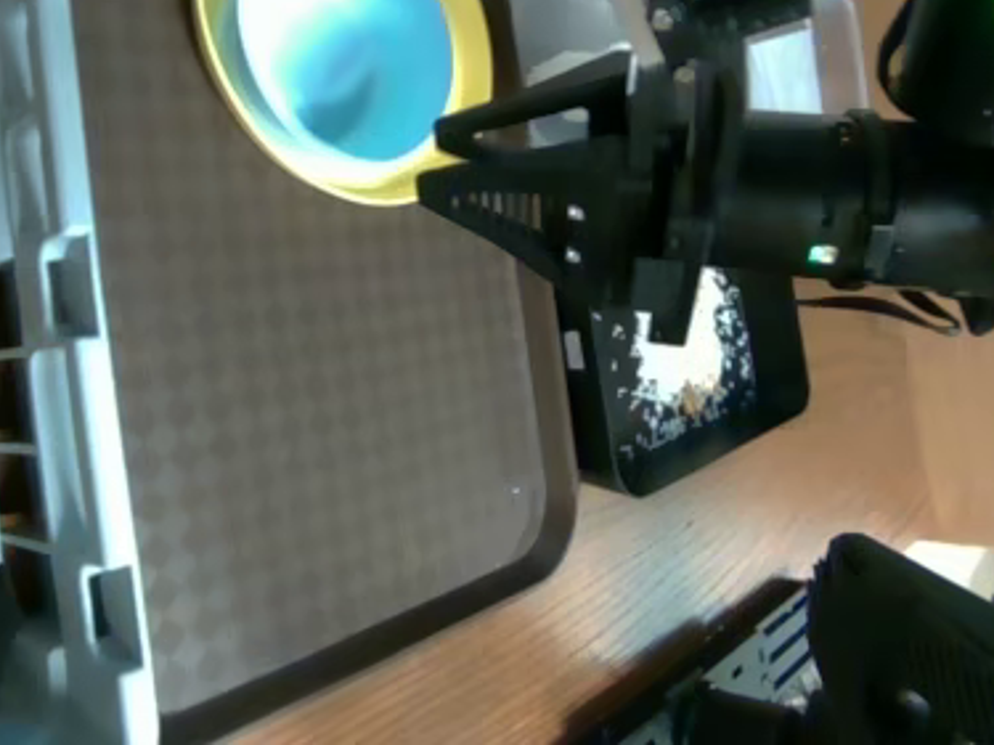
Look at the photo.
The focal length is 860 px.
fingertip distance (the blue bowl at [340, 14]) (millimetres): 385
